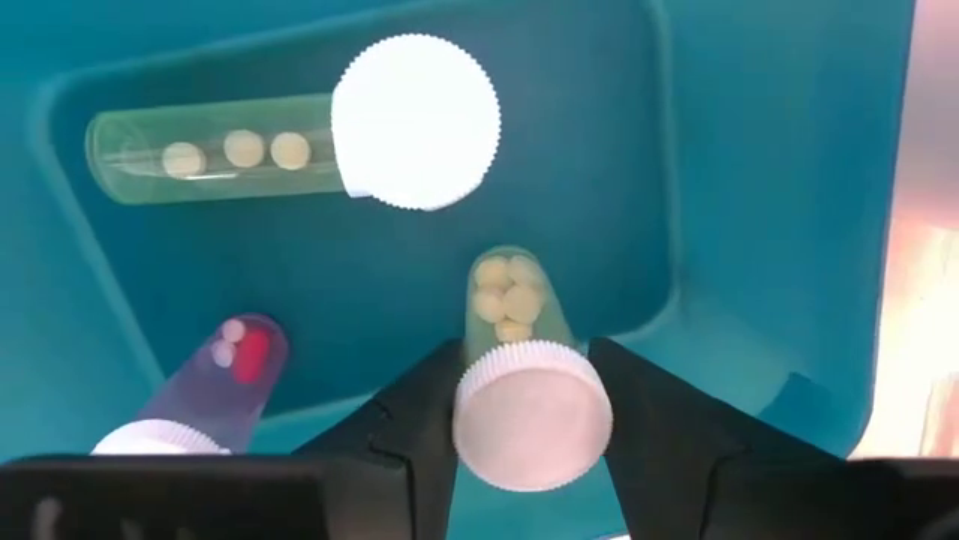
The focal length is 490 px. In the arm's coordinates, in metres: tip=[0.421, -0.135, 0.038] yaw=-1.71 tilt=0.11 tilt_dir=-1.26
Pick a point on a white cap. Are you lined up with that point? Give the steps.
White cap: pixel (534, 410)
Where the gripper would land: (530, 355)
Offset right in the picture ≈ -0.003 m
Offset up in the picture ≈ 0.003 m
Picture right, in the arm's axes = (cos(yaw), sin(yaw)) = (cos(-1.71), sin(-1.71)) = (-0.139, -0.990)
Picture up, in the arm's axes = (-sin(yaw), cos(yaw)) = (0.990, -0.139)
Move = offset right × picture right + offset up × picture up = -0.003 × (-0.139, -0.990) + 0.003 × (0.990, -0.139) = (0.003, 0.003) m
Target = tip + move = (0.421, -0.135) + (0.003, 0.003) = (0.424, -0.132) m
Length of the move = √(0.003² + 0.003²) = 0.004 m
Lined up (within 0.02 m)? 0.004 < 0.02, so yes
